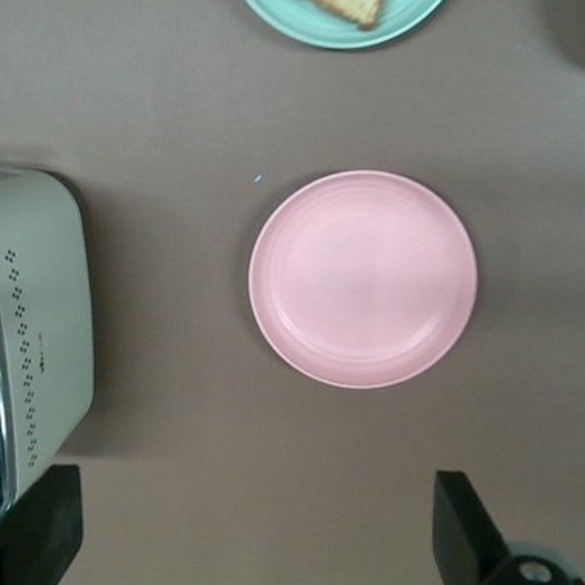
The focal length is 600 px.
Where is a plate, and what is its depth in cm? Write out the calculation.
Position in the image: (361, 281)
Edges: (249, 280), (476, 280)
Size in pixels = 476 - 249 = 227 px
Actual size: about 20.2 cm
Depth = focal length * actual size / size in pixels = 600 * 20.2 / 227 = 53.4 cm
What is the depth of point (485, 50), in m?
0.491
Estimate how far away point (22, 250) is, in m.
0.422
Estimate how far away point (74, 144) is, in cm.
52.6
